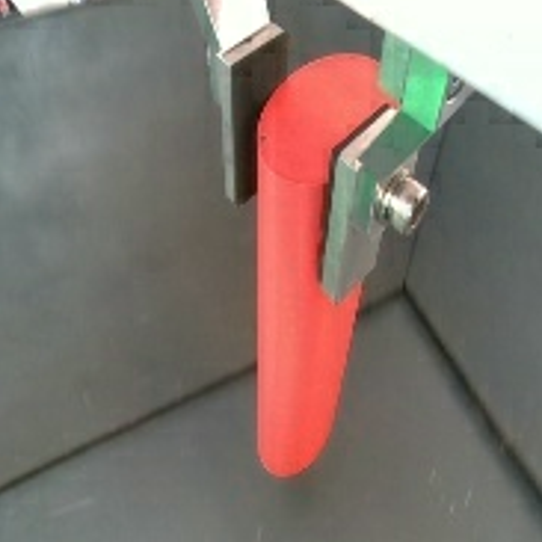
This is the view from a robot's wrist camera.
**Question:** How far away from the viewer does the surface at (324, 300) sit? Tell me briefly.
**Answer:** 6.2 inches.

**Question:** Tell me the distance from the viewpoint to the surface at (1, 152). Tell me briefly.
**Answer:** The surface at (1, 152) sits about 11.4 inches away.

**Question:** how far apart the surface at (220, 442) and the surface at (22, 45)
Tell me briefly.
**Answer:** About 9.1 inches, straight-line.

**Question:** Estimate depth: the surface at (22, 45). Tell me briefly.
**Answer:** About 11.5 inches from the camera.

